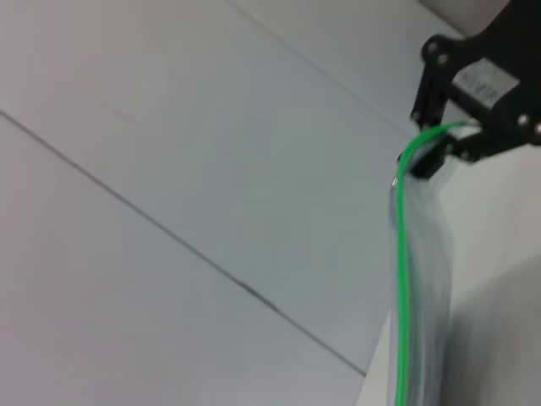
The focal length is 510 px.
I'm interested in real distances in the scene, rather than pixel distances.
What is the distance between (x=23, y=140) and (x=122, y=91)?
114 mm

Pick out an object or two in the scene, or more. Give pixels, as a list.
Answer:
- zipper [401, 288]

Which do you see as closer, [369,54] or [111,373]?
[111,373]

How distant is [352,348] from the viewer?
21.80 inches

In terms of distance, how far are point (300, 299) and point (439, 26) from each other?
0.49 meters

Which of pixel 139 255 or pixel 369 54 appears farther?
pixel 369 54

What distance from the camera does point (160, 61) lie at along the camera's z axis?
1.954 ft

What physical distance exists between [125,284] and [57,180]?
0.405 feet

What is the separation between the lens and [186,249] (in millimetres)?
530

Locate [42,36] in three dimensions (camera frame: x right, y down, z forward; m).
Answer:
(-0.236, -0.180, 0.554)

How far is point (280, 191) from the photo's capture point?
0.59m

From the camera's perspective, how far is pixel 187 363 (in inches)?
19.50

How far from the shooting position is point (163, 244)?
52.5cm

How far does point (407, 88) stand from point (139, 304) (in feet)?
1.53

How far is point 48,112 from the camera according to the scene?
1.734ft

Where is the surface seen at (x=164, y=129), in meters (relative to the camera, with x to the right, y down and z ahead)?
(-0.110, -0.083, 0.566)

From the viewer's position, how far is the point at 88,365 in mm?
470

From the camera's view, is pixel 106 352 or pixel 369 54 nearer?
pixel 106 352
